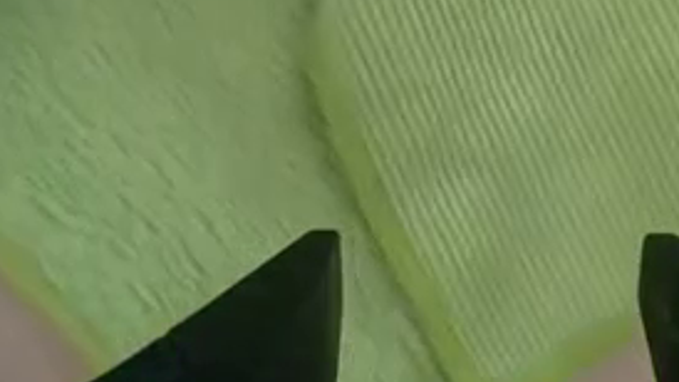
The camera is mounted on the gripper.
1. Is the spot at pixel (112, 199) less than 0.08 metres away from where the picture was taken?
no
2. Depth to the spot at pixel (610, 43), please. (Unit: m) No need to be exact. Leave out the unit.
0.15
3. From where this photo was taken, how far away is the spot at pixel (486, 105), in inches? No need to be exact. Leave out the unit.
6
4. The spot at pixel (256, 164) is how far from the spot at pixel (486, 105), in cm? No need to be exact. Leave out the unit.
4
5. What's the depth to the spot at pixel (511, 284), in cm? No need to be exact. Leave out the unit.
15
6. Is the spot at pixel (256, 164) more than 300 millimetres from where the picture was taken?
no
